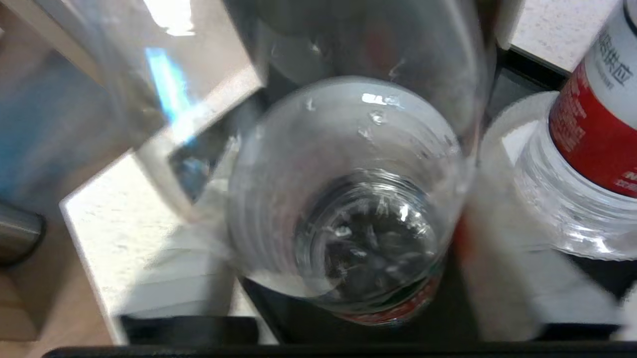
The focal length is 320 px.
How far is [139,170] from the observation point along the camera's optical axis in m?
0.242

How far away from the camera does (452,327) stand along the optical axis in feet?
0.553

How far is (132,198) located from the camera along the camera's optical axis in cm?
22.8

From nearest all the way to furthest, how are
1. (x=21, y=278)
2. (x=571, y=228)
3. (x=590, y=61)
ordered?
(x=590, y=61) < (x=571, y=228) < (x=21, y=278)

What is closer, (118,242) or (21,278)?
(118,242)

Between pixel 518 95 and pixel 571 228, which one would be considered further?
pixel 518 95

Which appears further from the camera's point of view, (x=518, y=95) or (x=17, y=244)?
(x=17, y=244)

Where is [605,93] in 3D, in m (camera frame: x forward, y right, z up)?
(0.099, 0.089, 0.027)

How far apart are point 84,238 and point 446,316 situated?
0.795 ft

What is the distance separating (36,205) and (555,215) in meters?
1.864

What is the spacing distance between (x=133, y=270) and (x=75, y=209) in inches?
3.25

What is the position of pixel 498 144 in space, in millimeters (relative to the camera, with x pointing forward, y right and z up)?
(185, 104, 21)

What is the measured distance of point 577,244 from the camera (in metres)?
0.159

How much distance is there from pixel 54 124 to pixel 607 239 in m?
2.142

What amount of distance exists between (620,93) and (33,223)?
175.9 centimetres

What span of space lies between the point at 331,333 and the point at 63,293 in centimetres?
139.5

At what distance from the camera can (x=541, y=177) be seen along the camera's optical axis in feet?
0.495

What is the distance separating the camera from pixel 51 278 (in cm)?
120.6

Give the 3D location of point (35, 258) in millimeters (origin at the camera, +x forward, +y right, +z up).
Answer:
(1273, -1141, -313)

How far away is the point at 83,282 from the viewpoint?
3.781 feet

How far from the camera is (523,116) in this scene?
0.183 metres

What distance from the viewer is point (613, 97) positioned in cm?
9.7

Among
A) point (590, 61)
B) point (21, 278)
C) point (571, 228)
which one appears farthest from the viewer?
point (21, 278)
